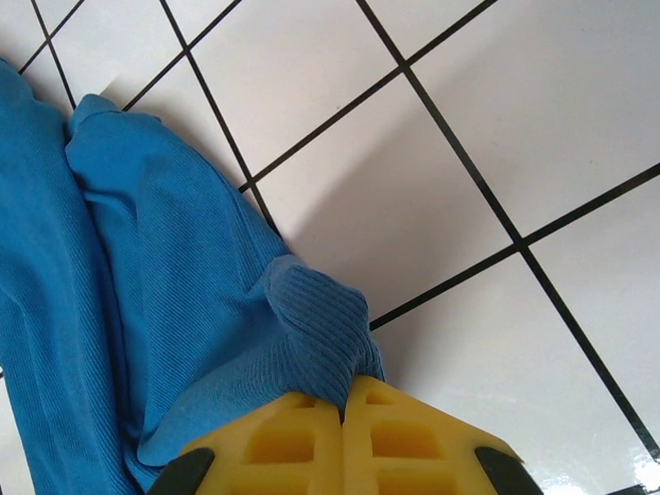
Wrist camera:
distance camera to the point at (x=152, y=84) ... 27 cm
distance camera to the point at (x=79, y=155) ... 26 cm
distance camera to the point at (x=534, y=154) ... 18 cm
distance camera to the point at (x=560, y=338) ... 17 cm
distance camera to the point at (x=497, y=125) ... 18 cm
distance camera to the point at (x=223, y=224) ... 23 cm
